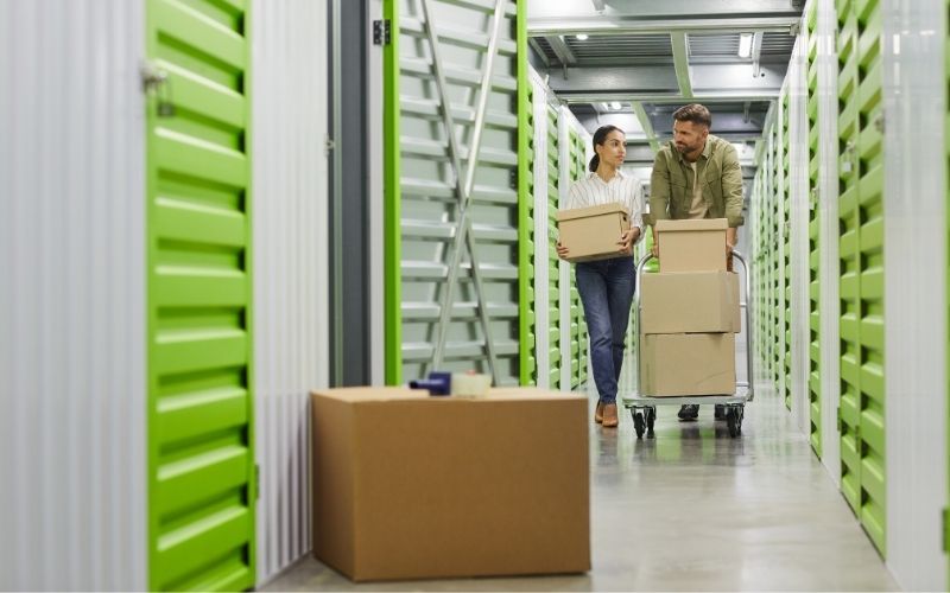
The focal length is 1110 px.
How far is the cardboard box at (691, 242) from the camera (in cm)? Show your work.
Edges: (655, 244), (727, 244)
Physical size ≈ 35.4 cm
Size in the image = 727 - 655 = 72 px
Distance = focal length × physical size / size in the image = 1110 × 35.4 / 72 = 545.8 cm
